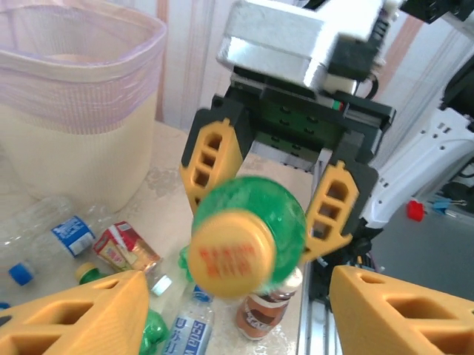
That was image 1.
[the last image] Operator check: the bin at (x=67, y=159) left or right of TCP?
left
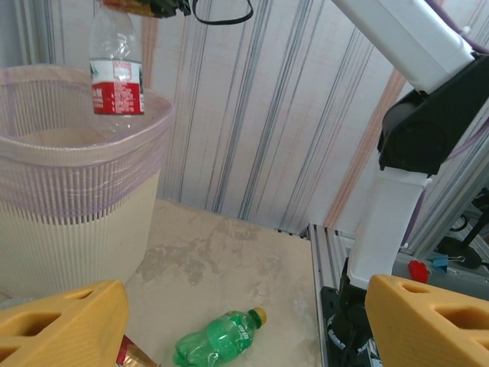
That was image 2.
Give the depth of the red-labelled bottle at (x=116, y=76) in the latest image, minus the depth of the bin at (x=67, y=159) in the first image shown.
-6.2 centimetres
